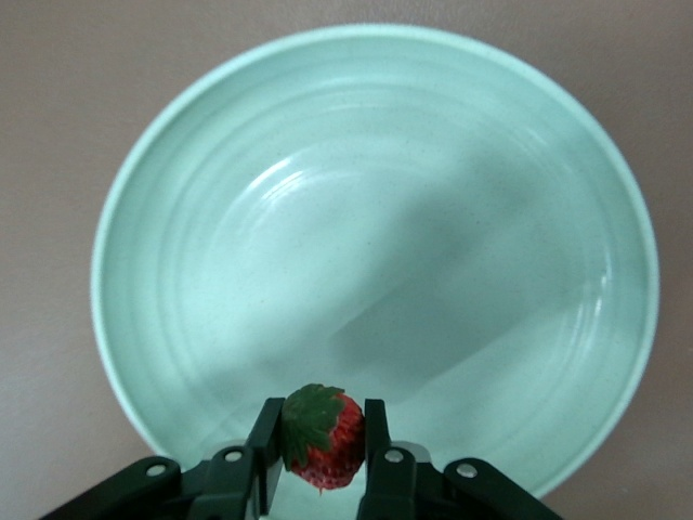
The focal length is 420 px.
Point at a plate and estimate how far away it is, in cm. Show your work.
Location: (217, 164)
Edges: (97, 230), (659, 277)
Apparent size = √((659 − 97)² + (277 − 230)²) = 564 px
True size ≈ 18.7 cm
Depth = focal length × true size ÷ apparent size = 420 × 18.7 ÷ 564 = 13.9 cm
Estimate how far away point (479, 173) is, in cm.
15.0
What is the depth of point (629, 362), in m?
0.151
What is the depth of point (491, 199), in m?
0.153
